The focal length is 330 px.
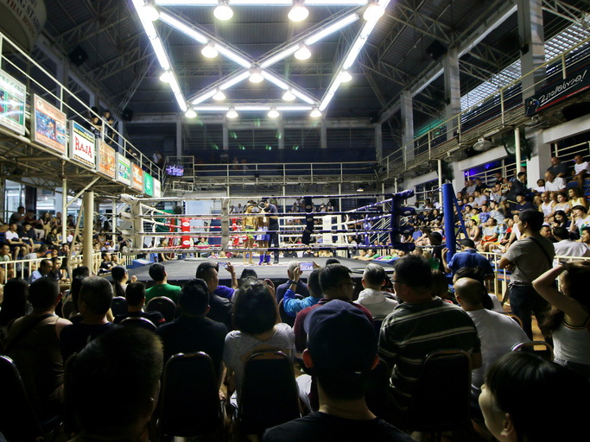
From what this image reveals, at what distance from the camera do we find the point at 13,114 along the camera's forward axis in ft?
20.0

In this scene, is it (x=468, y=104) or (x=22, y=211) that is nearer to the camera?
(x=22, y=211)

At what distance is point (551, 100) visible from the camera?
27.4ft

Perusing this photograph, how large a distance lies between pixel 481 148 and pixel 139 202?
10757 millimetres

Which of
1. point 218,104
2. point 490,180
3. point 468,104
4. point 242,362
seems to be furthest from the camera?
point 468,104

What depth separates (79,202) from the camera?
16746 mm

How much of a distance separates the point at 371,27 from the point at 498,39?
8.84 m

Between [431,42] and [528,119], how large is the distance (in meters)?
7.34

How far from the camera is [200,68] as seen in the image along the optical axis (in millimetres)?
17442

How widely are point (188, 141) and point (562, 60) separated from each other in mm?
21095

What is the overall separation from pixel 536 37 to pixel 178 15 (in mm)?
10499

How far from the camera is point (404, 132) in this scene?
17.6 metres

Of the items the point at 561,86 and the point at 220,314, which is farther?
the point at 561,86

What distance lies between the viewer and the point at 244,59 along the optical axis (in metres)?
9.19

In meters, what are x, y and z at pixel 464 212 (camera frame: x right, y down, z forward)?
(5.88, -0.29, 11.39)

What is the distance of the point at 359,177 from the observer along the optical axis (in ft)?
63.2

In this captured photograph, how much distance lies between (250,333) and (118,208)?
55.2ft

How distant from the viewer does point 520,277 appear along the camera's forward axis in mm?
3253

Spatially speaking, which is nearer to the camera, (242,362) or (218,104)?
(242,362)

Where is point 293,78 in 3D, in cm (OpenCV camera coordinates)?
(-8, -797, 1865)

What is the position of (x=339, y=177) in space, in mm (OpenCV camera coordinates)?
(2559, -2520, 19144)

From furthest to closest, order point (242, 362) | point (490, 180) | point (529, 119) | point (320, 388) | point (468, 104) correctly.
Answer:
point (468, 104) > point (490, 180) > point (529, 119) > point (242, 362) > point (320, 388)

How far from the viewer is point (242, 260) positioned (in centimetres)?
925
